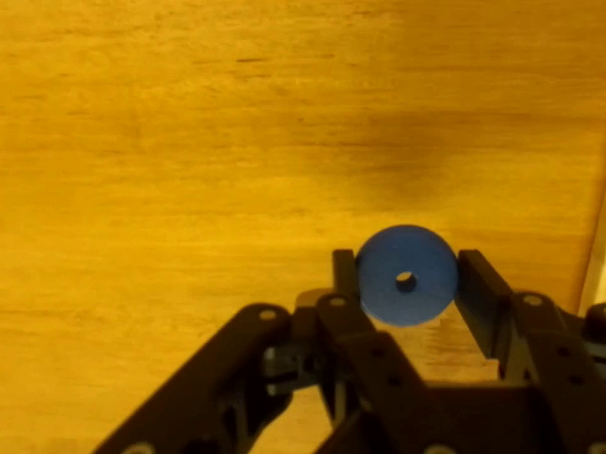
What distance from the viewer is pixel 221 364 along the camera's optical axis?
0.324 ft

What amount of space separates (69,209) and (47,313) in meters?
0.057

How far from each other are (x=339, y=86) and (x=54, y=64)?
4.70 inches

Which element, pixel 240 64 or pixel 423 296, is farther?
pixel 240 64

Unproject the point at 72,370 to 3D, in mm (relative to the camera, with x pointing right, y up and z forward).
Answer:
(-118, -74, 244)

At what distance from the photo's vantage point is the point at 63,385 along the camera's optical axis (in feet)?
0.814

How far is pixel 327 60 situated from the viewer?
0.185m

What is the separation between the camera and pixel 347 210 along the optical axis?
20.1 centimetres

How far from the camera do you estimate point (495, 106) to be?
18.1 centimetres

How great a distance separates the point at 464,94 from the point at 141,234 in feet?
0.503

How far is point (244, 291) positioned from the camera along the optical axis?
0.219 meters

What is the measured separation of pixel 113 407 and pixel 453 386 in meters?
0.209

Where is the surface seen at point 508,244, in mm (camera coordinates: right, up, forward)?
(89, -8, 196)

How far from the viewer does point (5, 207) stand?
222 millimetres

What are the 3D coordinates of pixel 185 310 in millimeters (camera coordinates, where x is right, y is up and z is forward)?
(-56, -40, 226)

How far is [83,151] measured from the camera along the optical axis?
209mm

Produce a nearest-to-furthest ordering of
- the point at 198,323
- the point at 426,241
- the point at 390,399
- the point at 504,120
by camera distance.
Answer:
the point at 390,399
the point at 426,241
the point at 504,120
the point at 198,323

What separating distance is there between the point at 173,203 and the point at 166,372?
8.9 centimetres

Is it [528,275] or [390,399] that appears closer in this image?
[390,399]

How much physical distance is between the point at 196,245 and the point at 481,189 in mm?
129

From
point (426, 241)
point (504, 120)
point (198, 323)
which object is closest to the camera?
point (426, 241)

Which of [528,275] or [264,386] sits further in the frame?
[528,275]

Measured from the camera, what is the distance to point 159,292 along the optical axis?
0.225 metres
